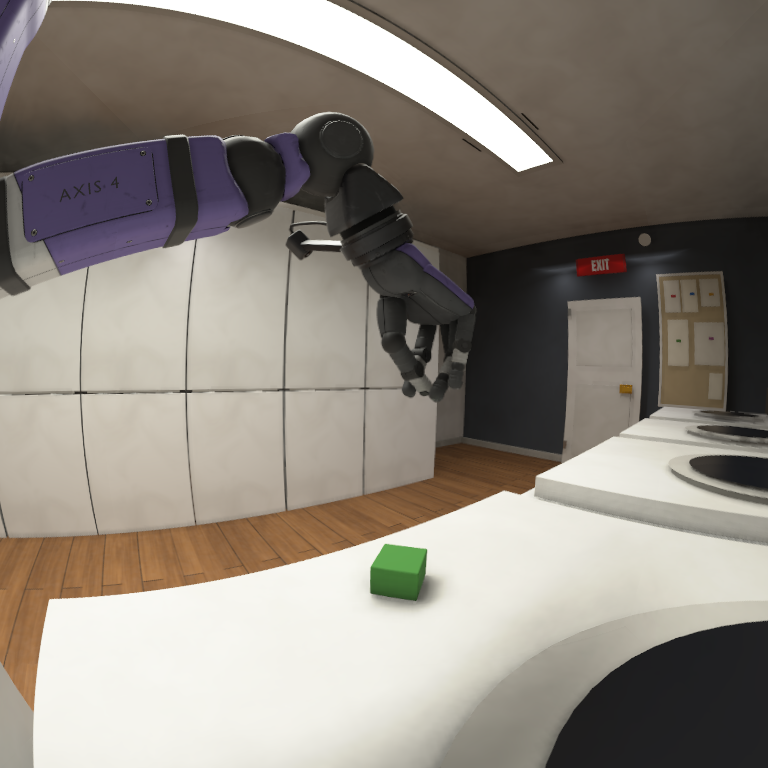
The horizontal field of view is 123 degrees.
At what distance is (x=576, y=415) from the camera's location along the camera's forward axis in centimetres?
391.9

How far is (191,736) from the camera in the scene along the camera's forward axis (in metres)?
0.124

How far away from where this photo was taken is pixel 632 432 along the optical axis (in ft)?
4.138

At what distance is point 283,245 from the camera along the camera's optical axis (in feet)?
8.249

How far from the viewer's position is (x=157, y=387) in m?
2.010

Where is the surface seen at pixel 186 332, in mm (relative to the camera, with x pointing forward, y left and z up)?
(2117, 1313, 342)

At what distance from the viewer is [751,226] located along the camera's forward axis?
7.054 ft

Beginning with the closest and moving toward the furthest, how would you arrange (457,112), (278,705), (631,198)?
1. (278,705)
2. (457,112)
3. (631,198)

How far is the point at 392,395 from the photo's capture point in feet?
10.714

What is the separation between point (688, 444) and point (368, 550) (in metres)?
1.341

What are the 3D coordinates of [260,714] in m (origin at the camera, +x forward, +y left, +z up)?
(0.159, 0.084, -0.224)

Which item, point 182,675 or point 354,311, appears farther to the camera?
point 354,311

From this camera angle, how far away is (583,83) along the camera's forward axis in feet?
4.702

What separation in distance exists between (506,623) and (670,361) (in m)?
4.060

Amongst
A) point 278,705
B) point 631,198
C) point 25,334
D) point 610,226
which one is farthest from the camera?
point 610,226

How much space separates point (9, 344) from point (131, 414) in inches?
39.15

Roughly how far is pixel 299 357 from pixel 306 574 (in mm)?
2408

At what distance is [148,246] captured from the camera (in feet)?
0.667

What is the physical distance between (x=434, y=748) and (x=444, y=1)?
7.596 feet

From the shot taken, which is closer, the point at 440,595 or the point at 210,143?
the point at 210,143

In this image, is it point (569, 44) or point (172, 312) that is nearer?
point (569, 44)

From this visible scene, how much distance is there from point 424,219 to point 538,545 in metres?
4.282

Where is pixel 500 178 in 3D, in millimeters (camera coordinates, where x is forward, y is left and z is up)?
(2897, -1108, 1954)
